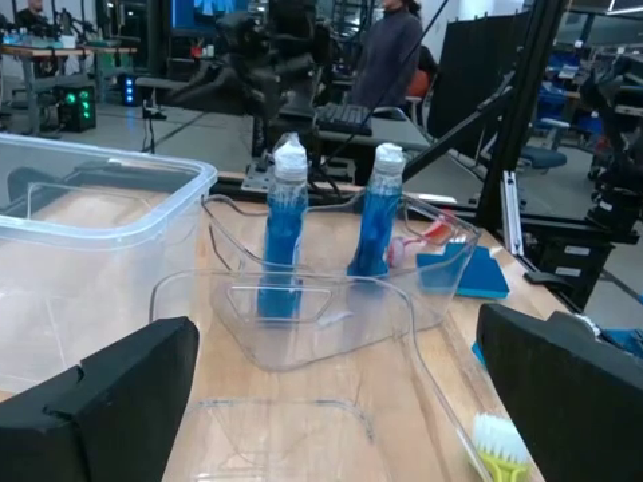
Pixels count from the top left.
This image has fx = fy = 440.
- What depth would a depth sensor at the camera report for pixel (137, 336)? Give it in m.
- Approximately 0.085 metres.
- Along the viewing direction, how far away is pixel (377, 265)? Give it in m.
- Depth: 0.453 metres.
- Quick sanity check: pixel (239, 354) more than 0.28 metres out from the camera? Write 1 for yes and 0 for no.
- 1
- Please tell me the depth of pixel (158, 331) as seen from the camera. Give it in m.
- It's about 0.089 metres away.
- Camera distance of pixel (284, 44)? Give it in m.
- I'd say 0.561 metres.
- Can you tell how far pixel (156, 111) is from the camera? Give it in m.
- Somewhere near 1.192 metres.
